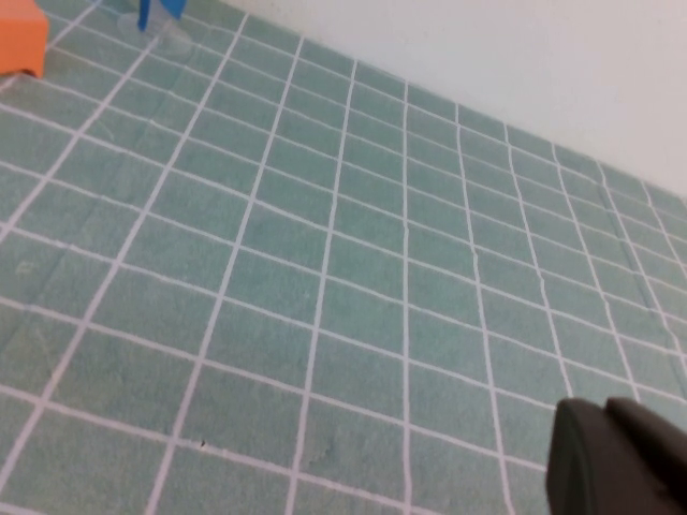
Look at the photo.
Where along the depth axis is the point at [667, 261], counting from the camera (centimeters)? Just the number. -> 48.7
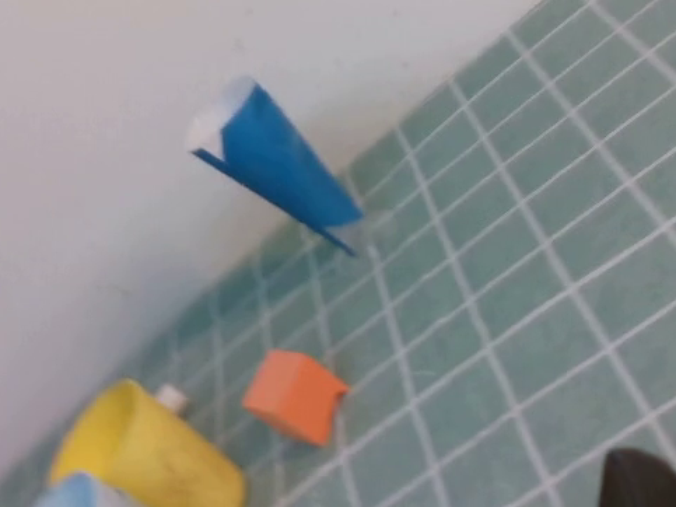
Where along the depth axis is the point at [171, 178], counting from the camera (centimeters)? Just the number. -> 55.5
